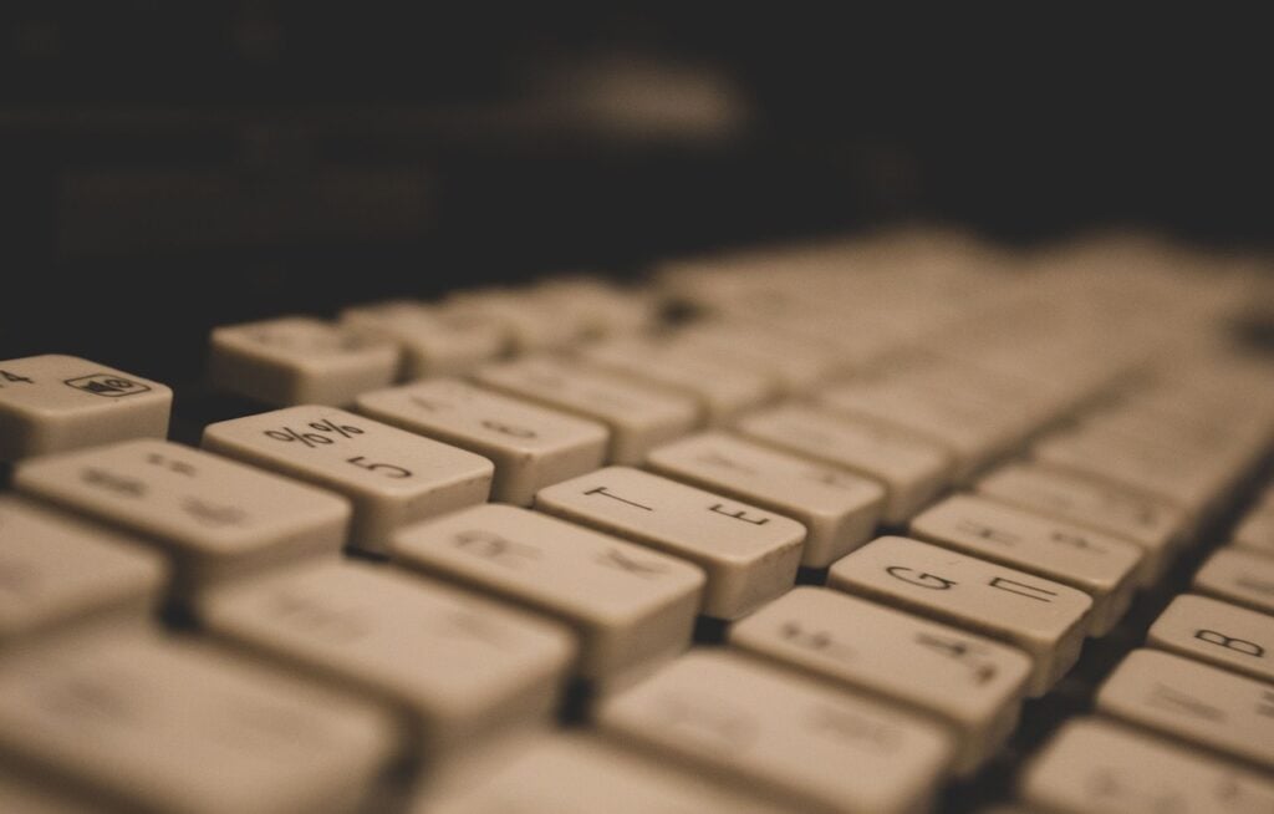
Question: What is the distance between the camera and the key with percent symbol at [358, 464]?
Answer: 10.1 centimeters, roughly.

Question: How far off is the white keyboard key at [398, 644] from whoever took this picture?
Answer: It's about 8.3 centimeters away.

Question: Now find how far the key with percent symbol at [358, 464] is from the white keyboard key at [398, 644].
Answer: My estimate is 2.0 centimeters.

